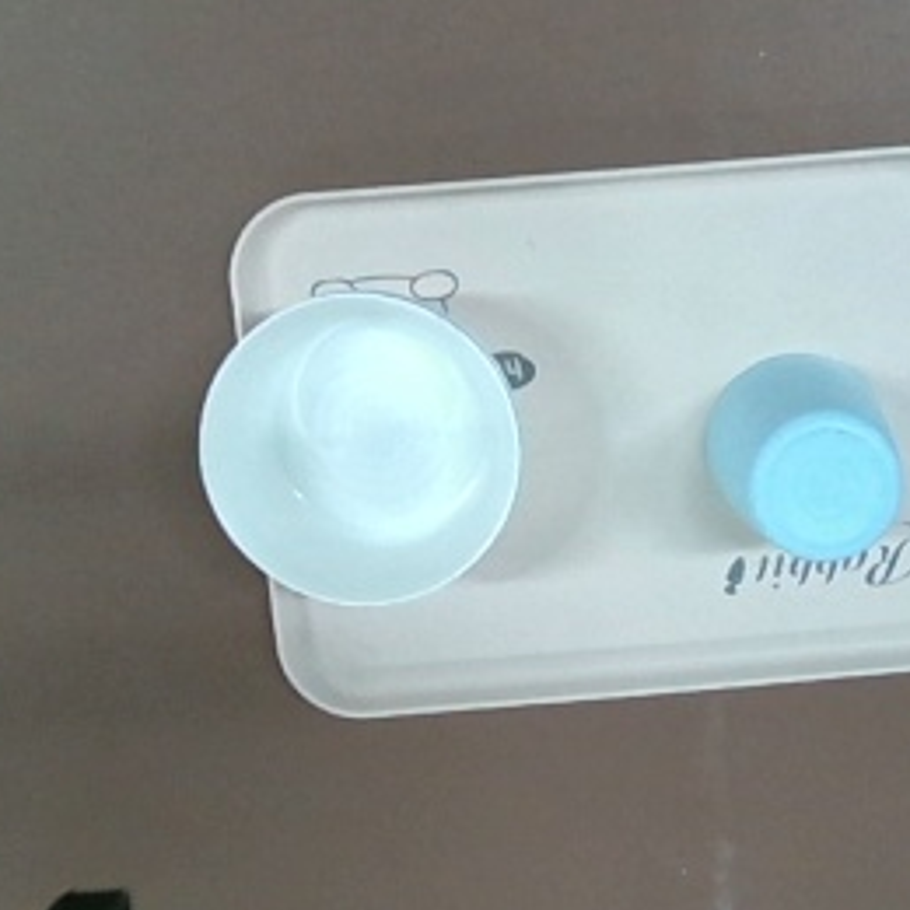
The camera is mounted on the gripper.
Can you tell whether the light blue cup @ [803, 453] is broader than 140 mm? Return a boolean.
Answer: false
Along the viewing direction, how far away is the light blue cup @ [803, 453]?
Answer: 475 mm or so.
